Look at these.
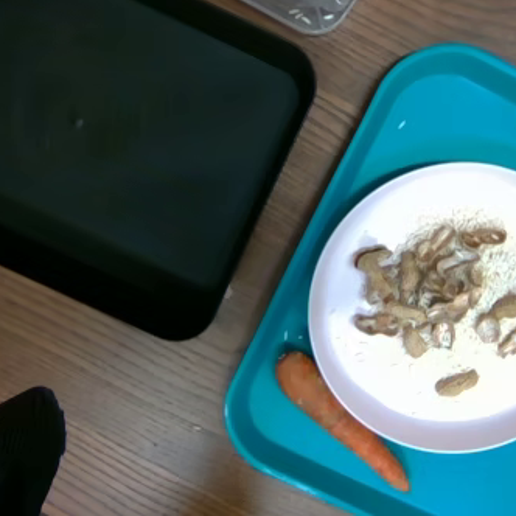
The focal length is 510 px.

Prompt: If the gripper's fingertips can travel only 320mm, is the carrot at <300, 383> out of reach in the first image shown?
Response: No.

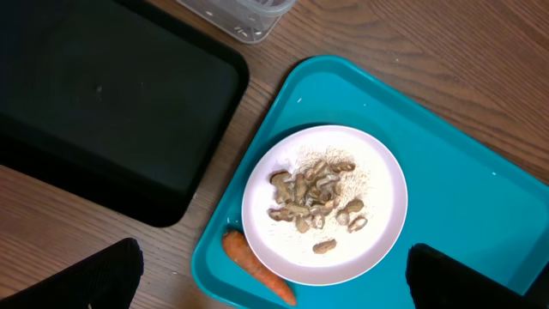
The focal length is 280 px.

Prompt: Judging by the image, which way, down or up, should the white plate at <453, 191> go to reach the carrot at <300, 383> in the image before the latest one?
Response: down

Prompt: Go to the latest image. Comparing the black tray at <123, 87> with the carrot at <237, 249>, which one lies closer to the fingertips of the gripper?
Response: carrot

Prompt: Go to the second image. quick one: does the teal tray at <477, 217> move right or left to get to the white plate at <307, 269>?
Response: left

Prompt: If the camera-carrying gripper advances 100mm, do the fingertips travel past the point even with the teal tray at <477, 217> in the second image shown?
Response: No.

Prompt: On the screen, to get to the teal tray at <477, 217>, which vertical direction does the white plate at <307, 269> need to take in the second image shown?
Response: up

